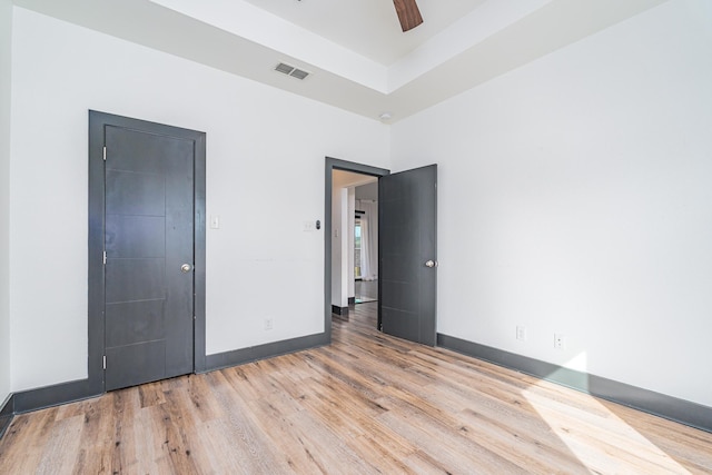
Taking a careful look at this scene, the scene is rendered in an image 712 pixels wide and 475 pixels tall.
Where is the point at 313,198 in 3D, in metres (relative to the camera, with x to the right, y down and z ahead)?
(-0.48, -0.44, 3.54)

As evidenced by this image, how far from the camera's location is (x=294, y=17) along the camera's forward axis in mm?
2652

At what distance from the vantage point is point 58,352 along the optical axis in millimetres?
2248

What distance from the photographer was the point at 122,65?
2.49 m

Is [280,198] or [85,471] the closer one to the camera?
[85,471]

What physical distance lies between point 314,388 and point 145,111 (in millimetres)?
2642

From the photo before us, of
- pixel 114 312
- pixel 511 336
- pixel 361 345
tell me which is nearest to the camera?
pixel 114 312

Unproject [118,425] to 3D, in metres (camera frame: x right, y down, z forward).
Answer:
(-1.50, 1.19, 1.98)

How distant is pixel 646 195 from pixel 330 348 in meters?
3.05

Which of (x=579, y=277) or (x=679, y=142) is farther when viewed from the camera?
(x=579, y=277)

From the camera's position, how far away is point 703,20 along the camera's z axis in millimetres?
1966

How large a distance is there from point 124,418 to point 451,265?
3.06 meters

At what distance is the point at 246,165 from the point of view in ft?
10.1

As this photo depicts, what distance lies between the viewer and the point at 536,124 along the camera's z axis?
2.77 m

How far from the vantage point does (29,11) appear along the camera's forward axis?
219 cm

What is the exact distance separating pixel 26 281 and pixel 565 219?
4.05 m

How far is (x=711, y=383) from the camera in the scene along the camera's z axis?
6.33 ft

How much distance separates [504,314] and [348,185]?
2.97 meters

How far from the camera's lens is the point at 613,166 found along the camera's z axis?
2330 millimetres

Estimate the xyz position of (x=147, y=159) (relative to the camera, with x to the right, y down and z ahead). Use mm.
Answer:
(-1717, -641, 2576)

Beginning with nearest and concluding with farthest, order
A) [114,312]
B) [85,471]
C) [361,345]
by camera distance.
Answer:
[85,471], [114,312], [361,345]

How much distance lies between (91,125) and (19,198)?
2.27 feet

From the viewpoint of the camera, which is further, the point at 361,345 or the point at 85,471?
the point at 361,345
